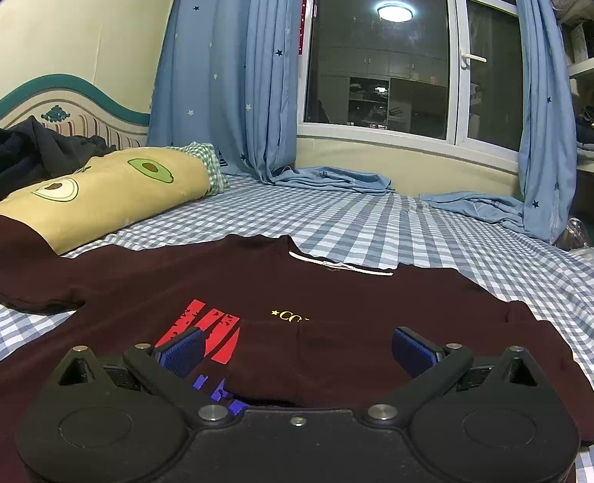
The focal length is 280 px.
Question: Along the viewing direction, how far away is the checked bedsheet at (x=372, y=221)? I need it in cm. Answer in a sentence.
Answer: In camera coordinates, the checked bedsheet at (x=372, y=221) has a depth of 77.6 centimeters.

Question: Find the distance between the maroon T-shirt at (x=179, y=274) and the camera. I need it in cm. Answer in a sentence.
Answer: Measured from the camera, the maroon T-shirt at (x=179, y=274) is 37.7 centimeters away.

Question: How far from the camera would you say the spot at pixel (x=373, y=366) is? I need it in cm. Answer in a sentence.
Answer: The spot at pixel (x=373, y=366) lies at roughly 23.7 centimeters from the camera.

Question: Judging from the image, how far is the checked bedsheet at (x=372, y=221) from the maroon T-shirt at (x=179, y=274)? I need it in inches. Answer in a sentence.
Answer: As the crow flies, the checked bedsheet at (x=372, y=221) to the maroon T-shirt at (x=179, y=274) is 21.8 inches.

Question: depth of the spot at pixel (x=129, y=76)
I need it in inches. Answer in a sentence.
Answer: From the lens, the spot at pixel (x=129, y=76) is about 49.0 inches away.

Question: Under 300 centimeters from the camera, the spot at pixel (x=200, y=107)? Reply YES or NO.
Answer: YES

